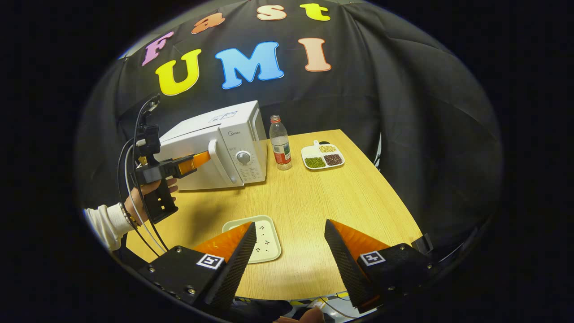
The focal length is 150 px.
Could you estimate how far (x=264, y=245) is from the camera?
0.312 m

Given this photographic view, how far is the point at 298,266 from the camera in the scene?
25.4 cm

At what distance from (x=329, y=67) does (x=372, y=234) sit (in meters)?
0.828

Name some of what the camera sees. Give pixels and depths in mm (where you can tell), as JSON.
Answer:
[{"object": "microwave", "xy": [224, 138], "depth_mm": 369}, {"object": "clear bottle", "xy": [280, 143]}, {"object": "wooden table", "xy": [323, 202], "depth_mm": 404}, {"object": "white plate", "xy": [264, 240], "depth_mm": 323}]

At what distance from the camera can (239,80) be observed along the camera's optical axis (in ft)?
1.850

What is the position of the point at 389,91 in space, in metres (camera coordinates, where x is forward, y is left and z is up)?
(0.487, -0.508, 0.413)

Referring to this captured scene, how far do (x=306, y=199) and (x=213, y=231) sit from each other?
1.023ft

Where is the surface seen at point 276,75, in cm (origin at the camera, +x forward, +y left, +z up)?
(57.3, 5.1, 49.7)

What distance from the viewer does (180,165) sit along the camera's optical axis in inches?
10.23

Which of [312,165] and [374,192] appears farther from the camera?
[312,165]

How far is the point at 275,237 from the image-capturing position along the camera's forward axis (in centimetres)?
32.5

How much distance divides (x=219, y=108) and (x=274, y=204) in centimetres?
59.6

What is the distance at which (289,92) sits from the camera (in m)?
0.629

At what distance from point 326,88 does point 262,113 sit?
1.195ft

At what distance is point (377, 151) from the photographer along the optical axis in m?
0.802

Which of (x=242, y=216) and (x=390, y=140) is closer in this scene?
(x=242, y=216)

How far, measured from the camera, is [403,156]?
53.0cm

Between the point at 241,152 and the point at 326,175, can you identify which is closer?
the point at 241,152
